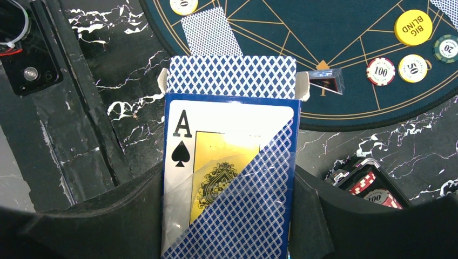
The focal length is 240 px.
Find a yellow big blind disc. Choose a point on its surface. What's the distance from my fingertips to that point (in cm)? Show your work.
Where the fingertips would meet: at (226, 161), depth ≈ 14.9 cm
Yellow big blind disc: at (414, 24), depth ≈ 32.9 cm
Ahead = object depth - fingertip depth = 32.9 - 14.9 = 18.0 cm
Right of the fingertips ≈ 26.5 cm
Down from the fingertips ≈ -17.3 cm
Straight-line distance = sqrt(ahead^2 + right^2 + down^2) = sqrt(18.0^2 + 26.5^2 + (-17.3)^2) = 36.4 cm
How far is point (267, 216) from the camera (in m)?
0.106
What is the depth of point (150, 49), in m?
0.340
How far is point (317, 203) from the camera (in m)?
0.079
